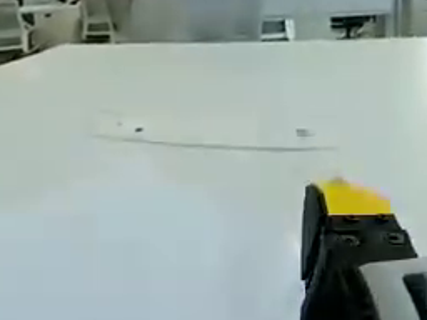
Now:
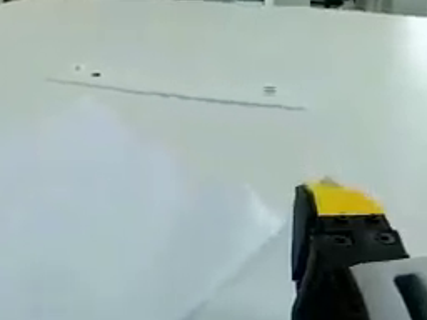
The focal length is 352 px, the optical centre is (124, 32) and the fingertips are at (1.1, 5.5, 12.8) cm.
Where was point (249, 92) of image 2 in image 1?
[282, 137]
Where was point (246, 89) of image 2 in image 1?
[278, 133]
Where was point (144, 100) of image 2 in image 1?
[179, 152]
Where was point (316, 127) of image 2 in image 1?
[346, 164]
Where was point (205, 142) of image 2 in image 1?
[244, 189]
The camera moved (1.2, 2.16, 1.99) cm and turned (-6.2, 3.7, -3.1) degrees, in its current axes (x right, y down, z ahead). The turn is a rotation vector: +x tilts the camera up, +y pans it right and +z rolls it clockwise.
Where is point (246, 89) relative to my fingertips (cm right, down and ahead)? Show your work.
Same point in image 1: (278, 133)
Lens distortion: too large to triangulate
Depth ~ 36.5 cm
Right of the camera ~ 13.3 cm
Down from the camera ~ 6.1 cm
From the fingertips = (right, down, depth) - fingertips = (13.3, 6.1, 36.5) - (1.1, 5.5, 12.8) = (12.2, 0.6, 23.7) cm
Between the fingers? no
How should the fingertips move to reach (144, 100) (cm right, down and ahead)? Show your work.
Same point in image 1: (179, 152)
Lens distortion: too large to triangulate
Depth ~ 35.3 cm
Right of the camera = (x - centre x) * depth / focal length = (144 - 124) * 35.3 / 352 = 2.0 cm
Down from the camera = (y - centre y) * depth / focal length = (100 - 32) * 35.3 / 352 = 6.8 cm
From the fingertips = (right, down, depth) - fingertips = (2.0, 6.8, 35.3) - (1.1, 5.5, 12.8) = (0.9, 1.3, 22.5) cm
Between the fingers? no
